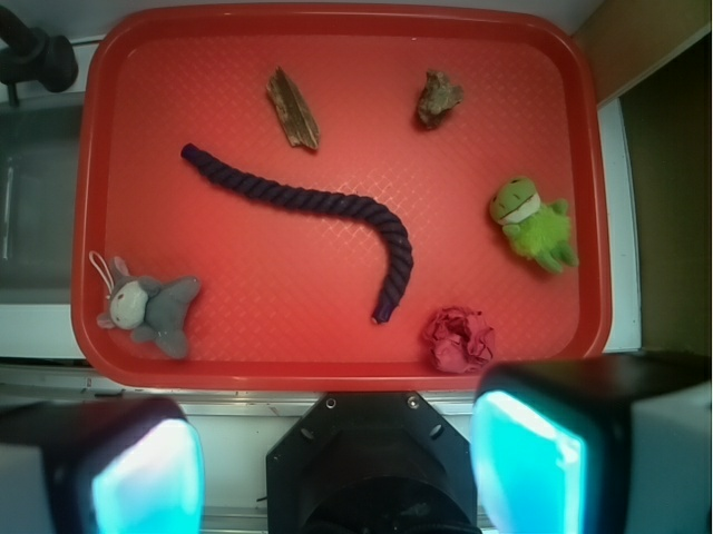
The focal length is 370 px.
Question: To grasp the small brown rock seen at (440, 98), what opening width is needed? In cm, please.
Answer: 2.6 cm

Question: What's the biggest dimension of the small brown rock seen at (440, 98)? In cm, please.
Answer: 3.8 cm

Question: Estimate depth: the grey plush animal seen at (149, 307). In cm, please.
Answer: 25.5 cm

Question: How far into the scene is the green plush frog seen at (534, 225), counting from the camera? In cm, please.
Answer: 26.7 cm

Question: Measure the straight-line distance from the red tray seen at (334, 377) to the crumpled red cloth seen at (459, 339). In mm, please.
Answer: 93 mm

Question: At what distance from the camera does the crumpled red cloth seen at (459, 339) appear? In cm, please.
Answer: 26.3 cm

